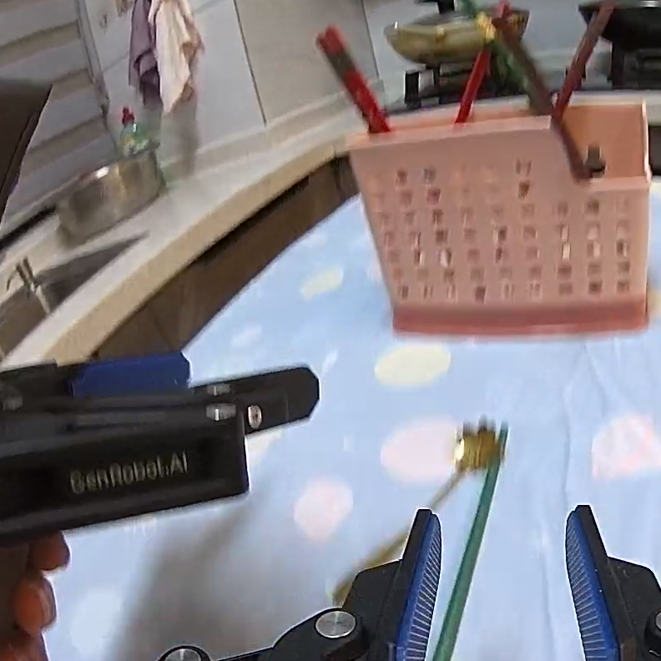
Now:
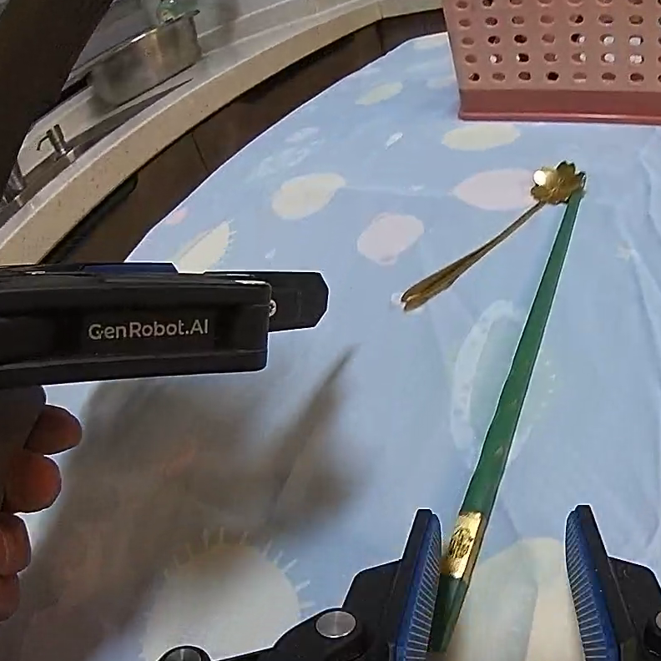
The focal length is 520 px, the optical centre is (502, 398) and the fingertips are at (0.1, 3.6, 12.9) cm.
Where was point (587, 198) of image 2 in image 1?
[508, 463]
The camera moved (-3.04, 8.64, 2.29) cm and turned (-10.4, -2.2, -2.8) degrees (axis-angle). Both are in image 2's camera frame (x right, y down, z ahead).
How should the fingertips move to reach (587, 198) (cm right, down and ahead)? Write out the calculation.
Same point in image 1: (508, 463)
Lens distortion: too large to triangulate
Depth by eye ≈ 24.6 cm
Right of the camera ≈ 4.3 cm
Down from the camera ≈ -10.1 cm
From the fingertips = (right, down, depth) − fingertips = (4.3, -10.1, 24.6) − (0.1, 3.6, 12.9) = (4.2, -13.7, 11.7) cm
Between the fingers? no
